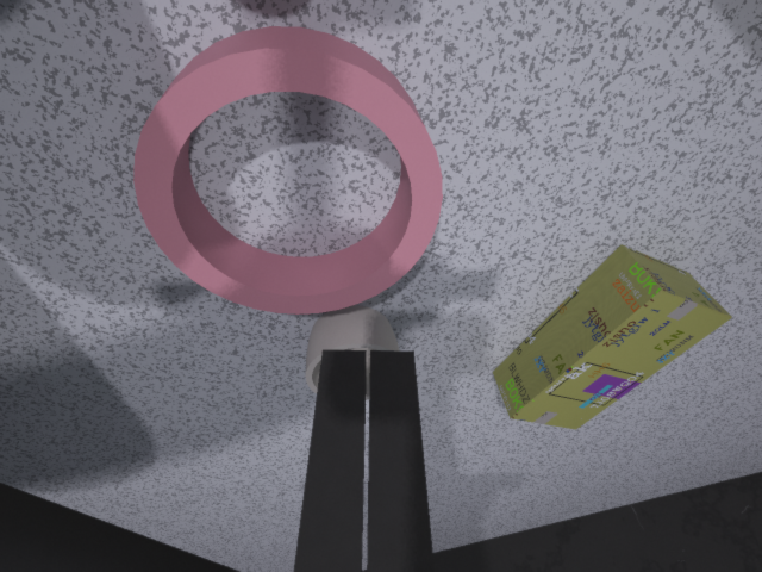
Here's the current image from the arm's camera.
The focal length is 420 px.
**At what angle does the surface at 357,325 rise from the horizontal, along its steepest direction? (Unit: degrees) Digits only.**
86

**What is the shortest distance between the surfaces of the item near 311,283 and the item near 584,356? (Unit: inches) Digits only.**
3.9

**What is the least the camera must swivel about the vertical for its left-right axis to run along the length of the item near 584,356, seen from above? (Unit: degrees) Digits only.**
64

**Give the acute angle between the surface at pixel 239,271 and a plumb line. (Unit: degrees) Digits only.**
0

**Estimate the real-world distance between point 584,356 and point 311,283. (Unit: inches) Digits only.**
5.2

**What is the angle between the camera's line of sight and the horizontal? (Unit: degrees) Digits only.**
47

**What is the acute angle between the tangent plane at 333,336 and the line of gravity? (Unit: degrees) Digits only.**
2

